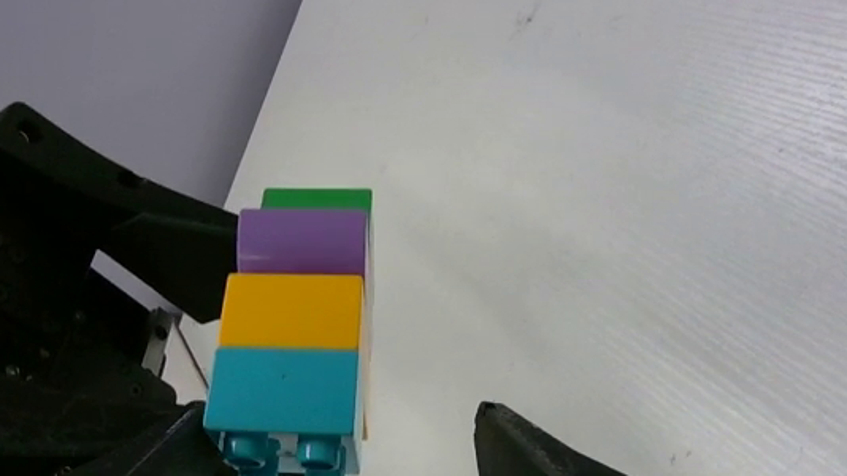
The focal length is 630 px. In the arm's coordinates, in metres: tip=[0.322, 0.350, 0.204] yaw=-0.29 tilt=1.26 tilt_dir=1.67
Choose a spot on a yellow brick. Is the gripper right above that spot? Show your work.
Yellow brick: pixel (270, 310)
Spot straight below the gripper: (343, 415)
Gap right in the picture ~ -0.001 m
Gap up in the picture ~ 0.023 m
Picture right, in the arm's axes = (cos(yaw), sin(yaw)) = (cos(-0.29), sin(-0.29)) = (0.958, -0.286)
Picture up, in the arm's axes = (-sin(yaw), cos(yaw)) = (0.286, 0.958)
Move = gap right * picture right + gap up * picture up = -0.001 * (0.958, -0.286) + 0.023 * (0.286, 0.958) = (0.006, 0.022) m
New position = tip + move = (0.322, 0.350) + (0.006, 0.022) = (0.328, 0.372) m
Distance to move = sqrt(0.006**2 + 0.022**2) = 0.023 m
Lined up (within 0.02 m)? 0.023 >= 0.02, so no
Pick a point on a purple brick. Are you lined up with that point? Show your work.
Purple brick: pixel (279, 241)
Spot straight below the gripper: (343, 415)
Gap right in the picture ~ -0.006 m
Gap up in the picture ~ 0.042 m
Picture right, in the arm's axes = (cos(yaw), sin(yaw)) = (cos(-0.29), sin(-0.29)) = (0.958, -0.286)
Picture up, in the arm's axes = (-sin(yaw), cos(yaw)) = (0.286, 0.958)
Move = gap right * picture right + gap up * picture up = -0.006 * (0.958, -0.286) + 0.042 * (0.286, 0.958) = (0.006, 0.042) m
New position = tip + move = (0.322, 0.350) + (0.006, 0.042) = (0.328, 0.392) m
Distance to move = sqrt(0.006**2 + 0.042**2) = 0.042 m
Lined up (within 0.02 m)? 0.042 >= 0.02, so no
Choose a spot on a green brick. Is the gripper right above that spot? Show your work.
Green brick: pixel (276, 195)
Spot straight below the gripper: (343, 415)
Gap right in the picture ~ -0.025 m
Gap up in the picture ~ 0.063 m
Picture right, in the arm's axes = (cos(yaw), sin(yaw)) = (cos(-0.29), sin(-0.29)) = (0.958, -0.286)
Picture up, in the arm's axes = (-sin(yaw), cos(yaw)) = (0.286, 0.958)
Move = gap right * picture right + gap up * picture up = -0.025 * (0.958, -0.286) + 0.063 * (0.286, 0.958) = (-0.006, 0.068) m
New position = tip + move = (0.322, 0.350) + (-0.006, 0.068) = (0.316, 0.418) m
Distance to move = sqrt((-0.006)**2 + 0.068**2) = 0.068 m
Lined up (within 0.02 m)? 0.068 >= 0.02, so no
